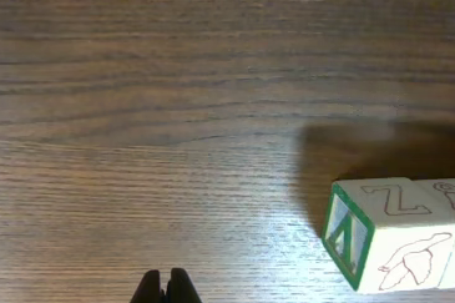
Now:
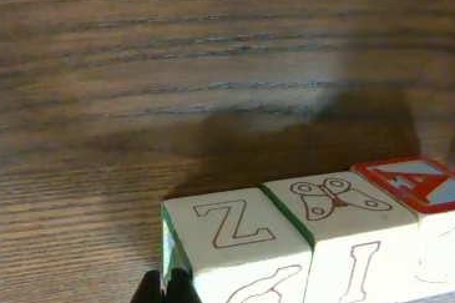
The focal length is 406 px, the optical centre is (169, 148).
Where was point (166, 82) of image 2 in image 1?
[351, 96]
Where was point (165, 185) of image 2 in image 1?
[330, 170]
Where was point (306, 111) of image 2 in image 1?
[449, 130]
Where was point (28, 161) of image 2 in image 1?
[245, 140]
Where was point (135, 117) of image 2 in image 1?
[323, 119]
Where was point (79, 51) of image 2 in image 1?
[299, 69]
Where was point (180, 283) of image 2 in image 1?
on the gripper
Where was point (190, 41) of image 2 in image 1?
[374, 69]
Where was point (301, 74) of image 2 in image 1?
[449, 101]
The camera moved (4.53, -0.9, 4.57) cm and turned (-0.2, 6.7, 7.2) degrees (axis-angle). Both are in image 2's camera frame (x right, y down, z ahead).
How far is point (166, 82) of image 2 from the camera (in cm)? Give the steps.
Same point in image 1: (351, 96)
Lens distortion: small
Without the rotation = (351, 96) rotated by (0.2, -6.7, -7.2) degrees = (289, 78)
Shift in x = 289 - 166 = 123 px
Pixels from centre = 289 - 169 = 120 px
Depth = (focal length * move right - pixels from centre * move ahead) / shift = (406 * 4.53 - 120 * 4.57) / 123 = (1839.18 - 548.4) / 123 = 1290.78 / 123 = 10.5 cm
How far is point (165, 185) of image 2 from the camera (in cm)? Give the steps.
Same point in image 1: (330, 170)
Lens distortion: small
Without the rotation = (330, 170) rotated by (0.2, -6.7, -7.2) degrees = (279, 151)
Shift in x = 279 - 165 = 114 px
Pixels from centre = 279 - 169 = 110 px
Depth = (focal length * move right - pixels from centre * move ahead) / shift = (406 * 4.53 - 110 * 4.57) / 114 = (1839.18 - 502.7) / 114 = 1336.48 / 114 = 11.7 cm
